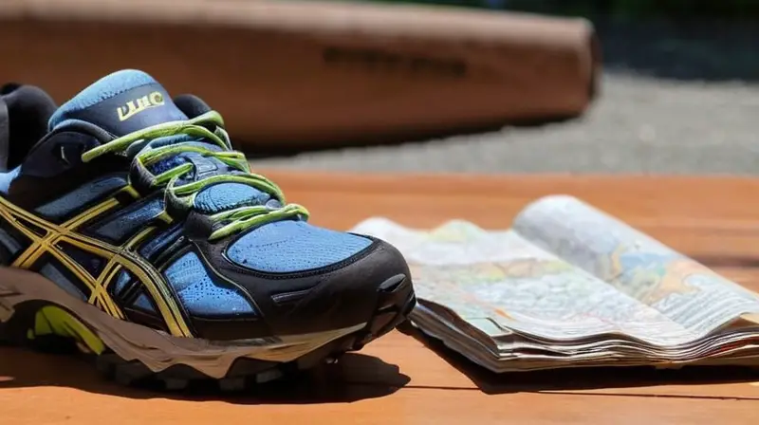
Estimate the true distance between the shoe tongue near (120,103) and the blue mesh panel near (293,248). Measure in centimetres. 11.5
